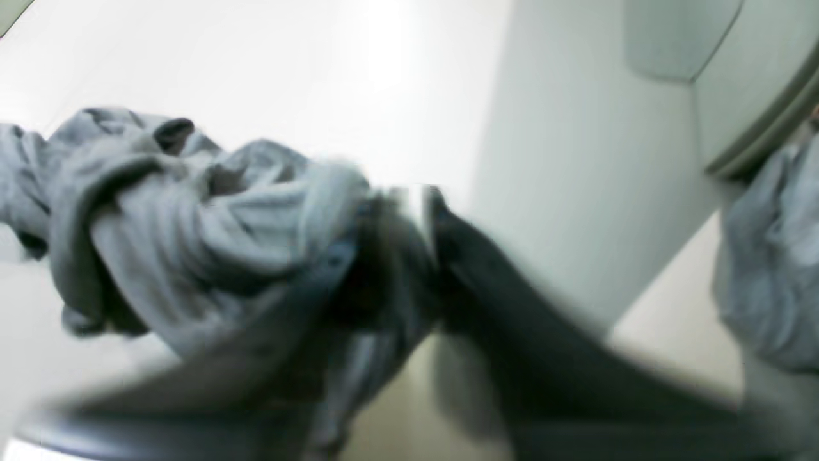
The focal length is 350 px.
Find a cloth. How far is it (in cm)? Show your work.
Pixel: (769, 309)
Opposite edges: (769, 158), (769, 360)
Span in pixels = 360 - 158 = 202 px
Physical span ≈ 13.6 cm
Distance from the camera = focal length * physical span / span in pixels = 350 * 13.6 / 202 = 23.6 cm
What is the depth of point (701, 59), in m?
0.315
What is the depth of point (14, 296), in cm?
26.0
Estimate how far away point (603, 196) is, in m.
0.279
